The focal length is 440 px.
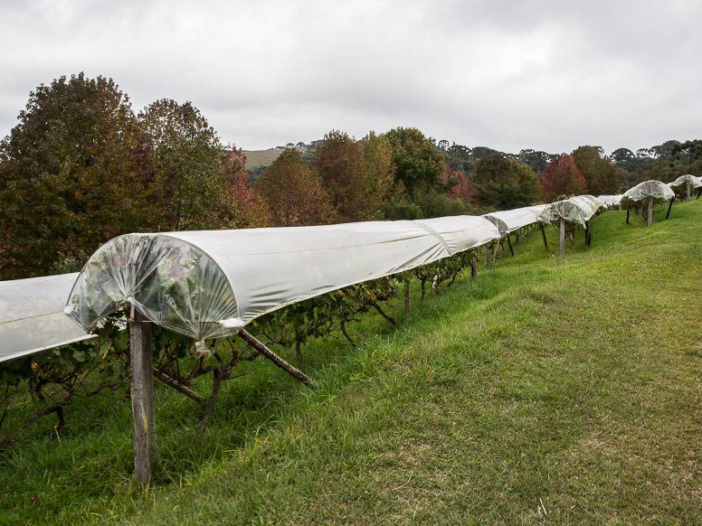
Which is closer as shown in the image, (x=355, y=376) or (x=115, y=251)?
(x=115, y=251)

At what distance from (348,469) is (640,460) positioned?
7.80ft

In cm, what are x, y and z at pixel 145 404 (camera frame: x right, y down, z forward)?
(-185, 128, 412)

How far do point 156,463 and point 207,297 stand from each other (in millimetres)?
1728

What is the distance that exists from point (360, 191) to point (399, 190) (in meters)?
6.83

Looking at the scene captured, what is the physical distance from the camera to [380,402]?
4490 millimetres

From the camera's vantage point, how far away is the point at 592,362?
5.41 meters

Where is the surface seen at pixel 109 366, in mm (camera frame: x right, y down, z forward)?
(-3239, 1393, 6169)

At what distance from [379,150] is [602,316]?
32.2 metres

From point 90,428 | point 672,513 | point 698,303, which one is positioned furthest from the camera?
point 698,303

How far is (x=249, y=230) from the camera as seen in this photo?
5.32 metres

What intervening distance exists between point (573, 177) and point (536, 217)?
3277cm

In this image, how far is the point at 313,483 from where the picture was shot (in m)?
3.42

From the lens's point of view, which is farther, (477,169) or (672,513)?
(477,169)

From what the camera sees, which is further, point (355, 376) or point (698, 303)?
point (698, 303)

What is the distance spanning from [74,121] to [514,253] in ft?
68.8

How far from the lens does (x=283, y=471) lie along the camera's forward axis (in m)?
3.63

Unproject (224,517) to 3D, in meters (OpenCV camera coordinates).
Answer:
(-0.89, 1.80, 3.19)

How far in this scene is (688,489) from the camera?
121 inches

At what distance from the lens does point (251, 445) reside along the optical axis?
14.1 feet

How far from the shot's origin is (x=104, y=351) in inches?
185

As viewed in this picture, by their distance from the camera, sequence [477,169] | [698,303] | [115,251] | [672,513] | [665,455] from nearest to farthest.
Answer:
[672,513] < [665,455] < [115,251] < [698,303] < [477,169]

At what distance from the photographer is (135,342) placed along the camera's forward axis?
13.5 feet
